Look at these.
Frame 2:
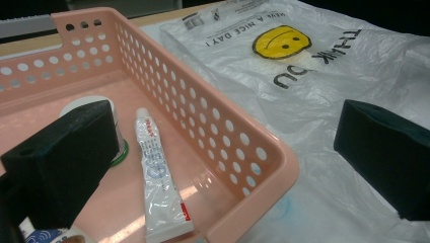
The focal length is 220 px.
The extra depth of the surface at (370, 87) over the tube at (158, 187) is 136 mm.
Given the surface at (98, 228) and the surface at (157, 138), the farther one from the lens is the surface at (157, 138).
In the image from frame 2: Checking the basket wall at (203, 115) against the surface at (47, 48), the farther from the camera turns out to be the surface at (47, 48).
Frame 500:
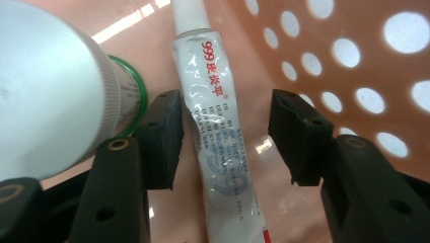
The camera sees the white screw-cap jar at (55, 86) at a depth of 51 mm.
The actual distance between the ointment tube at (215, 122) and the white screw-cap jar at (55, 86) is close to 52 mm.
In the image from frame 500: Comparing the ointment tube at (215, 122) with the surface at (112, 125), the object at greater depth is the ointment tube at (215, 122).
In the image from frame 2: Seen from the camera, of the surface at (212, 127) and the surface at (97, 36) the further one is the surface at (97, 36).
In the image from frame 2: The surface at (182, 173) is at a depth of 201 mm.
